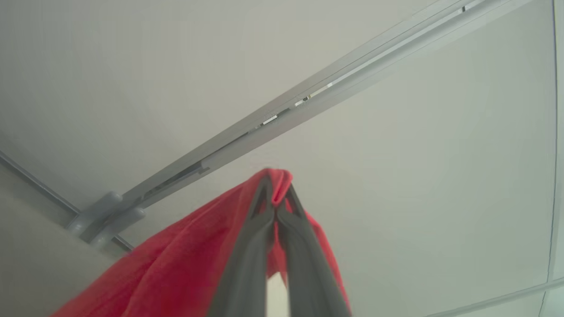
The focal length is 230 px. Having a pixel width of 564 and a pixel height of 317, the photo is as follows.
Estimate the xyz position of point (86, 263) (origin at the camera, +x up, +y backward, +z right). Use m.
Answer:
(-0.181, -0.378, -0.336)

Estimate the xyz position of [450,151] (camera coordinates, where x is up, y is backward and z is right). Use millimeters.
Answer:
(15, -499, 368)

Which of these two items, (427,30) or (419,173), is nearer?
(427,30)

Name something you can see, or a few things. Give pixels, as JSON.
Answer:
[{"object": "garment", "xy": [192, 278]}]

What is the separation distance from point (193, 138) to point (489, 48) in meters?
0.58

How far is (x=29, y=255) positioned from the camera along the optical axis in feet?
0.98

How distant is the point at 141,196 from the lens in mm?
594

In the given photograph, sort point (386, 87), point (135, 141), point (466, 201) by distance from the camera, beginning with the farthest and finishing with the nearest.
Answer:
point (466, 201)
point (135, 141)
point (386, 87)

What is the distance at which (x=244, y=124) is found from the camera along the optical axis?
47.1cm

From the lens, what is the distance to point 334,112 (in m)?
0.46

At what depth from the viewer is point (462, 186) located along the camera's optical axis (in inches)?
21.82

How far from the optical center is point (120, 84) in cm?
42.2

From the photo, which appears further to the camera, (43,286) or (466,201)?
(466,201)

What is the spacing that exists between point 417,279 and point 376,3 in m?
0.85

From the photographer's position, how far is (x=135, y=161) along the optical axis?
52.4 centimetres

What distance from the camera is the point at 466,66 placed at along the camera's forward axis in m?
0.40

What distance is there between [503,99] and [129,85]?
0.72 m

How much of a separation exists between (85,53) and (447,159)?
0.77m
